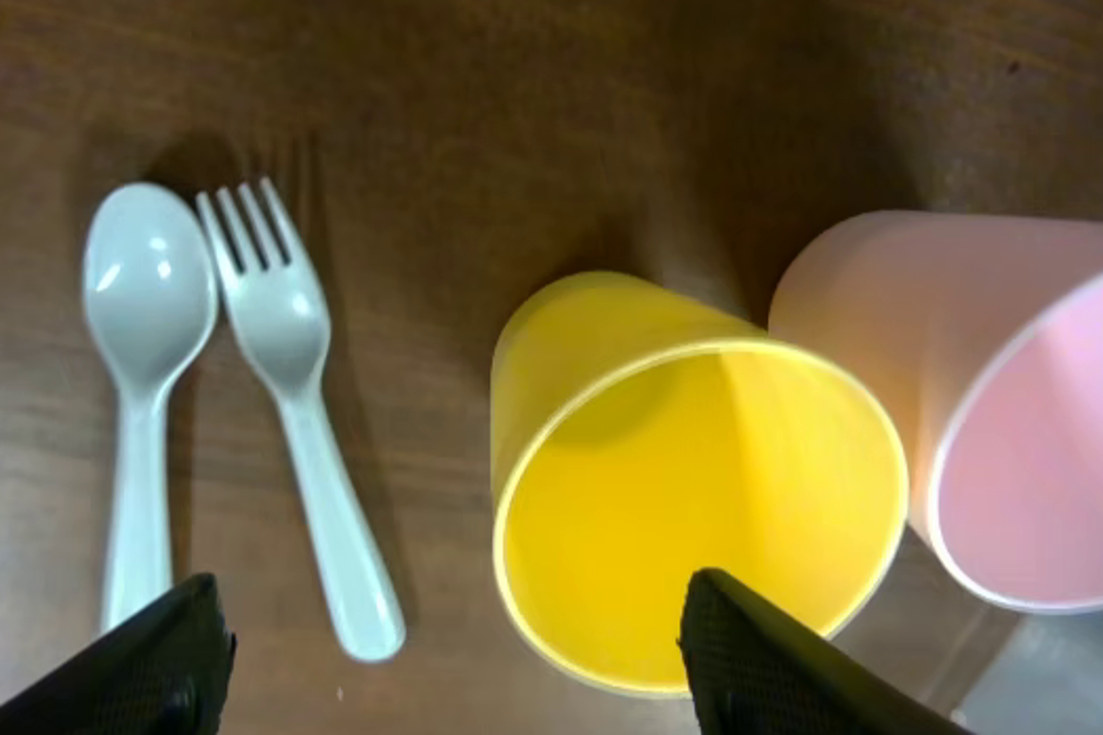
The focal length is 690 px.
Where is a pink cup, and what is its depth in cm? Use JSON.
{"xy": [969, 310], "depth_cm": 12.4}
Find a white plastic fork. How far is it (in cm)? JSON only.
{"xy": [266, 272], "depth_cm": 17.7}
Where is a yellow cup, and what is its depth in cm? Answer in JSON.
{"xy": [697, 447], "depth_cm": 17.4}
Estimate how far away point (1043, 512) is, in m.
0.142
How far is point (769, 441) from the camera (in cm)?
15.4
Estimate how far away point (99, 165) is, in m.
0.171
